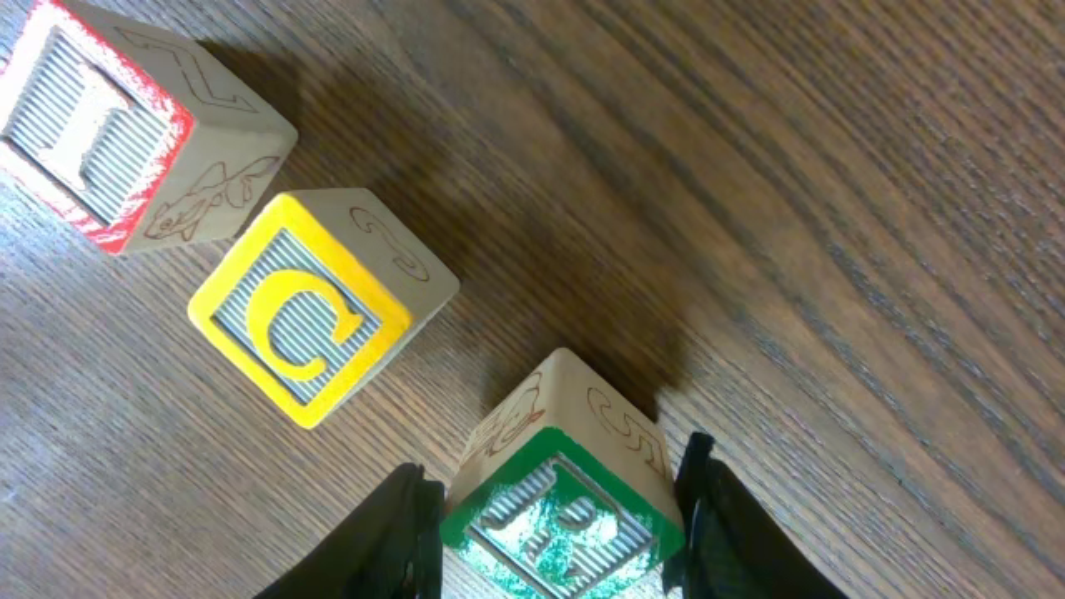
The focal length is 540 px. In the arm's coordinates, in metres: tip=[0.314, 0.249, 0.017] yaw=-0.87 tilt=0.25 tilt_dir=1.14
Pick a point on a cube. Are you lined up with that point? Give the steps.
Cube: pixel (145, 143)
Where the gripper would land: (540, 433)
Error right in the picture ≈ -0.060 m
Error up in the picture ≈ 0.060 m
Picture right, in the arm's axes = (cos(yaw), sin(yaw)) = (cos(-0.87), sin(-0.87)) = (0.645, -0.764)
Picture up, in the arm's axes = (-sin(yaw), cos(yaw)) = (0.764, 0.645)
Move = error right * picture right + error up * picture up = -0.060 * (0.645, -0.764) + 0.060 * (0.764, 0.645) = (0.007, 0.085) m
Goal = tip + move = (0.314, 0.249) + (0.007, 0.085) = (0.321, 0.334) m
Distance to move = sqrt(0.007^2 + 0.085^2) = 0.085 m
Lined up (within 0.02 m)? 0.085 >= 0.02, so no
